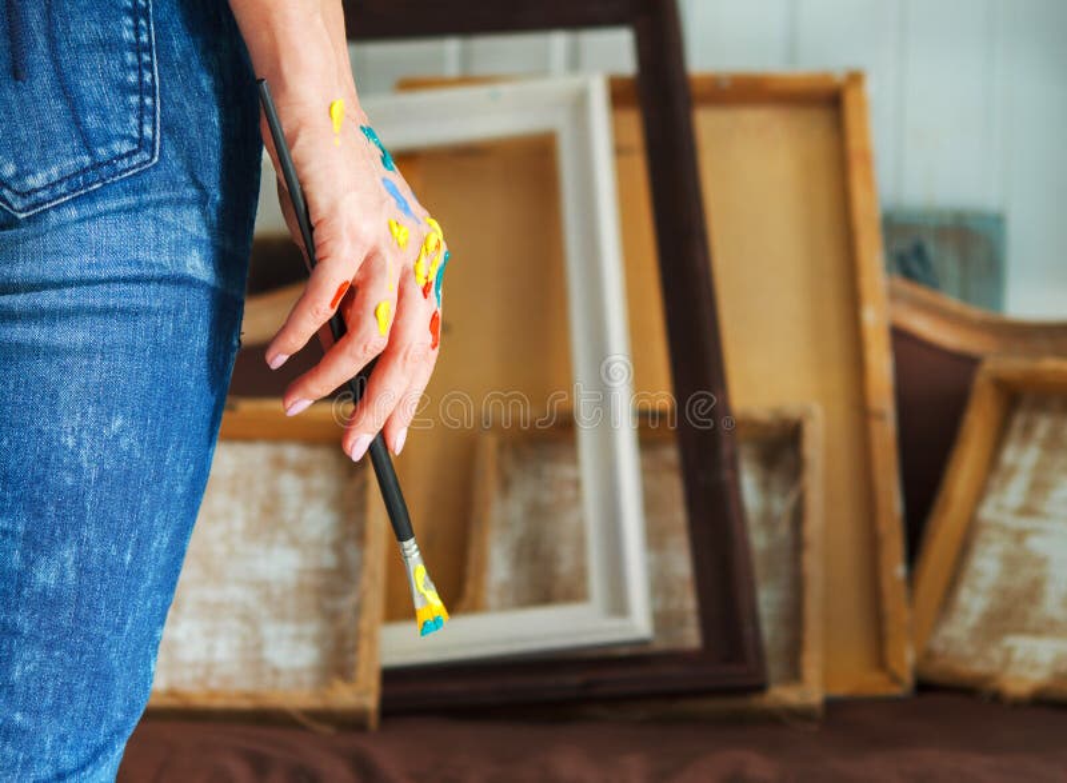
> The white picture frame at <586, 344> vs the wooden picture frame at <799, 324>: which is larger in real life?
Out of the wooden picture frame at <799, 324> and the white picture frame at <586, 344>, the one that is bigger in person is the wooden picture frame.
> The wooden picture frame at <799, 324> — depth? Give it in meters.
The wooden picture frame at <799, 324> lies at roughly 1.74 m from the camera.
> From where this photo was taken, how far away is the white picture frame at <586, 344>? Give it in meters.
The white picture frame at <586, 344> appears at a camera distance of 1.64 m.
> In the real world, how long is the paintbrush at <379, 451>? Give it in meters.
The longest side of the paintbrush at <379, 451> is approximately 0.29 m.
